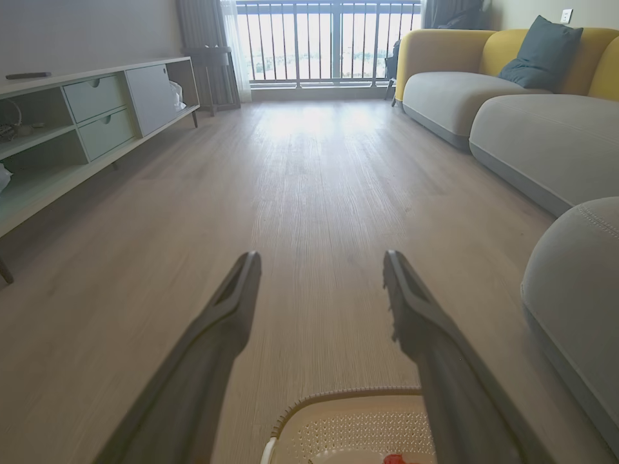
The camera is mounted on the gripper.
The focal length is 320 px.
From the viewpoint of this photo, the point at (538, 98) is 1.25 m away.
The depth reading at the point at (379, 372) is 0.64 m.
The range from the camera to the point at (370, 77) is 3.37 m.
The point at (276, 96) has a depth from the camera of 3.29 m.
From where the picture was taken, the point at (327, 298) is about 0.83 m away.
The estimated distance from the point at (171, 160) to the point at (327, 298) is 1.43 m.
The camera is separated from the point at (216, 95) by 2.93 m.
